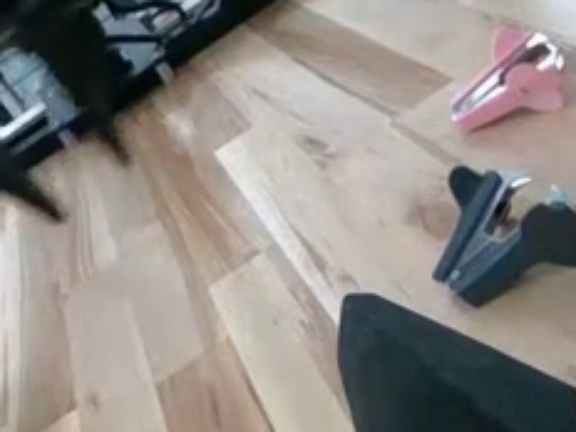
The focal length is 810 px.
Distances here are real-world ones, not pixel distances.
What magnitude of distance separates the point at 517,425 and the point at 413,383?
0.057 feet

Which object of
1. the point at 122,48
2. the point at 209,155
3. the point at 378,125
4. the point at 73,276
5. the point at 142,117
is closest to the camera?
the point at 378,125

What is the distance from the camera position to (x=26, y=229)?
62.9 cm

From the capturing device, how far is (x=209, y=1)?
0.76m

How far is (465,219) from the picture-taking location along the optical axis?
352 millimetres

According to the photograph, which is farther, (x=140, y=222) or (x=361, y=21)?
(x=361, y=21)

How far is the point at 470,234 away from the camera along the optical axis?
348 mm

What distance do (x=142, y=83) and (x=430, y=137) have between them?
366mm

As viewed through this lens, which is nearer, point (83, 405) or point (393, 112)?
point (83, 405)

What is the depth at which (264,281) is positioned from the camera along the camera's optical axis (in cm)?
41.9

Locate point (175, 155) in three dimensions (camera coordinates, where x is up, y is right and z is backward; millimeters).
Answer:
(45, -85, -598)

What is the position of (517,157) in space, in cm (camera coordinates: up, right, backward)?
(2.7, 10.2, -40.3)

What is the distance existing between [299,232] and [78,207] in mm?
241

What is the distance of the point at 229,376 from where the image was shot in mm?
374

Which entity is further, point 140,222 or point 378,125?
point 140,222

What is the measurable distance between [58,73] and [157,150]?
29.3 cm

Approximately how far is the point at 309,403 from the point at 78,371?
156 mm

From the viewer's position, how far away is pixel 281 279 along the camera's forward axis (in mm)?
414

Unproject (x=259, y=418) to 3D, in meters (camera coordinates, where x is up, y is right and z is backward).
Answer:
(-0.085, -0.013, -0.343)

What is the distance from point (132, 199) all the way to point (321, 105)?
147 millimetres

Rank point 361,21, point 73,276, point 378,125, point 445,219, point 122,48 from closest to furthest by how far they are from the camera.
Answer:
point 445,219 < point 378,125 < point 73,276 < point 361,21 < point 122,48

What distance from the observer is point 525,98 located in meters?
0.42

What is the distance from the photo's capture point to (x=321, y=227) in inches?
17.06
